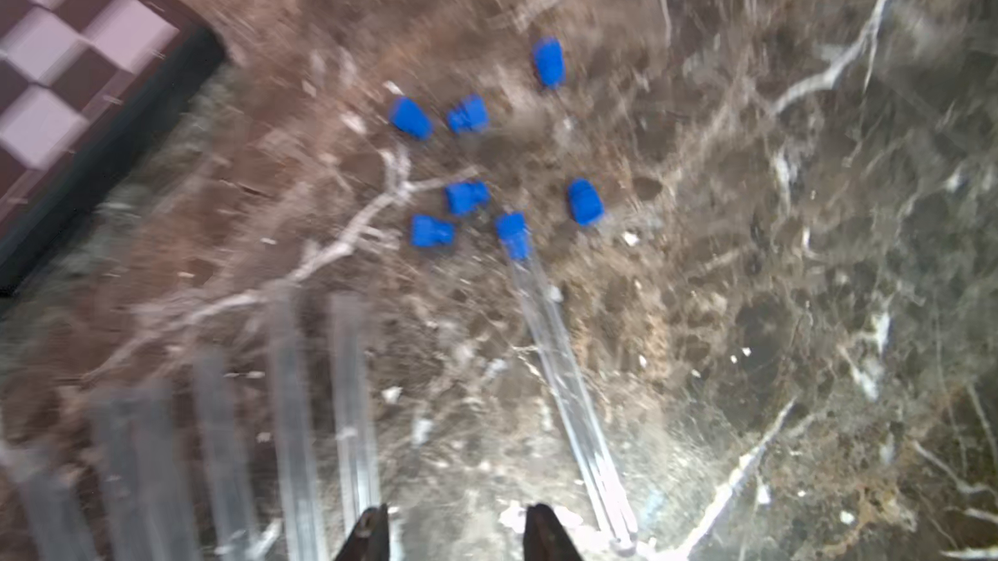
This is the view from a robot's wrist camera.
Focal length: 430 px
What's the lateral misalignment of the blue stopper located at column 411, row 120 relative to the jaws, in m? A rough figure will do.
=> The horizontal offset in the image from the tool tip to the blue stopper located at column 411, row 120 is 0.02 m to the left.
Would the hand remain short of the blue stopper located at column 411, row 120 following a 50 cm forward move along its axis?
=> no
